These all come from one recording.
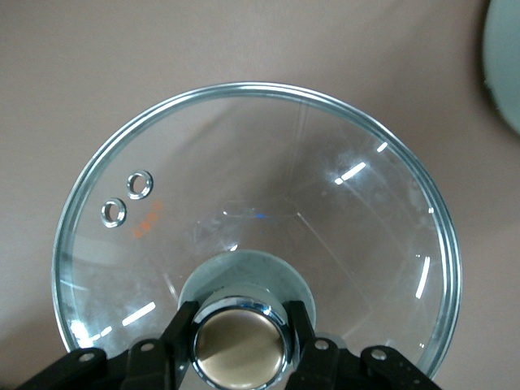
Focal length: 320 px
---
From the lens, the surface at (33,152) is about 33 cm away.
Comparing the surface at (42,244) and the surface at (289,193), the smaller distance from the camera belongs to the surface at (289,193).
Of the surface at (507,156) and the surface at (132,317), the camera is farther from the surface at (507,156).
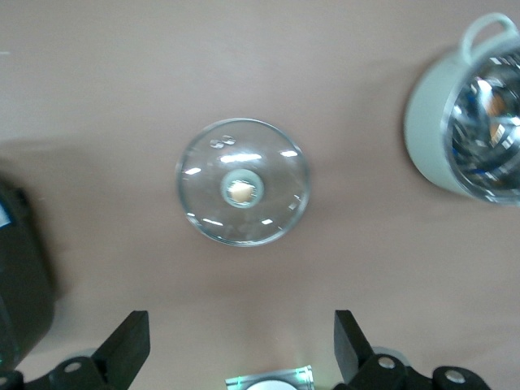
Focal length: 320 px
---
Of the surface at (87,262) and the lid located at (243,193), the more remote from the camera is the surface at (87,262).
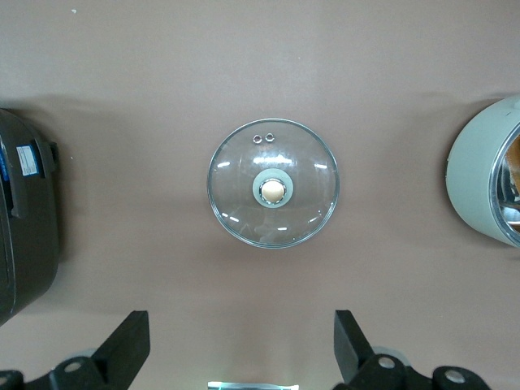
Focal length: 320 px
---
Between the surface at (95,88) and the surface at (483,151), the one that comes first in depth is the surface at (483,151).
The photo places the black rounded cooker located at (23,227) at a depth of 47 cm.
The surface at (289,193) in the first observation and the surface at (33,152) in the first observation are 27 cm apart.
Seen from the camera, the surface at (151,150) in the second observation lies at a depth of 56 cm.
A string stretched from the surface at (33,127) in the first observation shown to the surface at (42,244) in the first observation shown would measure 13 cm.
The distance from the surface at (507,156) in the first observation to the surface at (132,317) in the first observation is 39 cm.
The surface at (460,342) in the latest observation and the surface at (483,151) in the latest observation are 42 cm apart.
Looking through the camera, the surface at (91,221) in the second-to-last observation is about 59 cm away.
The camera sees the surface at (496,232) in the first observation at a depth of 36 cm.
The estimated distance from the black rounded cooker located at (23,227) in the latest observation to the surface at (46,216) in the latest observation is 5 cm.
